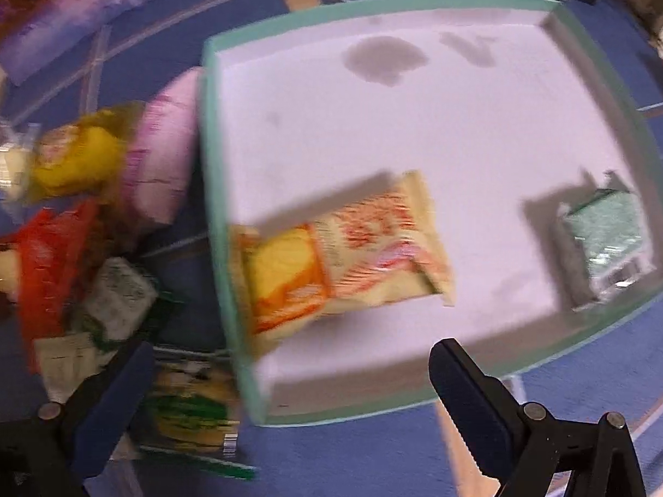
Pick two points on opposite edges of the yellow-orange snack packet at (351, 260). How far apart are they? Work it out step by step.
Real span ≈ 9.5 cm
Opposite edges: (236, 293), (437, 236)
Span in the image = √((437 - 236)² + (293 - 236)²) = 209 px
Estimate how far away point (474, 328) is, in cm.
14.8
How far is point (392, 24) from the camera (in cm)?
19.6
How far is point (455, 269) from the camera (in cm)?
15.7
